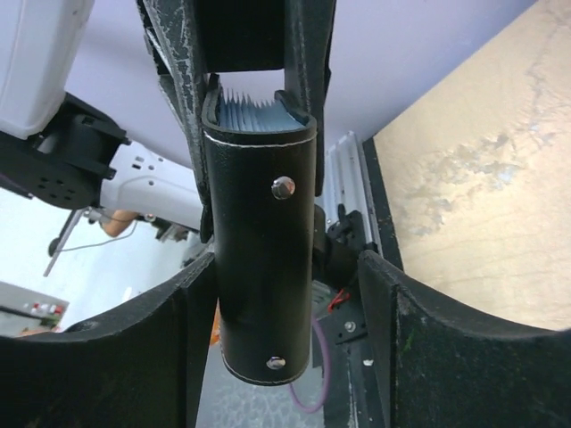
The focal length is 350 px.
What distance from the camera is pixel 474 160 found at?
1.414 feet

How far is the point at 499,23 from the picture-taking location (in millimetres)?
514

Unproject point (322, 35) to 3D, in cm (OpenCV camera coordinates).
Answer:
(1.0, -6.0, 11.4)

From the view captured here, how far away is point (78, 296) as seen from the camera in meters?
2.519

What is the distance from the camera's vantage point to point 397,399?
0.098 m

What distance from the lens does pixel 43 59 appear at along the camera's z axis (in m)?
0.242

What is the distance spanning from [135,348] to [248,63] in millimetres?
138

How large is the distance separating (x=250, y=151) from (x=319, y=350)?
0.446 meters

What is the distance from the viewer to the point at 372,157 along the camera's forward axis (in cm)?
60.8

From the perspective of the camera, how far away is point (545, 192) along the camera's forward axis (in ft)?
1.130

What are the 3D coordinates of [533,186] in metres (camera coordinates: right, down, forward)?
(0.249, -0.033, 0.357)

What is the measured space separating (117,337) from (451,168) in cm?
46.7

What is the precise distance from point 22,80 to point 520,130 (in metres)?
0.482

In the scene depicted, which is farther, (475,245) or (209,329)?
(475,245)

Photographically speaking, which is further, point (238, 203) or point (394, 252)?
point (394, 252)

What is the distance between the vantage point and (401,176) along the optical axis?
20.63 inches

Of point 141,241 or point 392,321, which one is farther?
point 141,241
